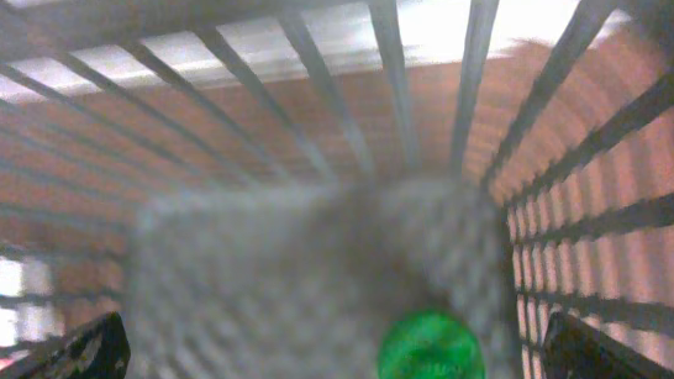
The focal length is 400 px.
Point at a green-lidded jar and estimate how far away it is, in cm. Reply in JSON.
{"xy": [432, 366], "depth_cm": 29.8}
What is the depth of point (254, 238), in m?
0.383
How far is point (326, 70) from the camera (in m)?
0.203
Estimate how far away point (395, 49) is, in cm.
18.5
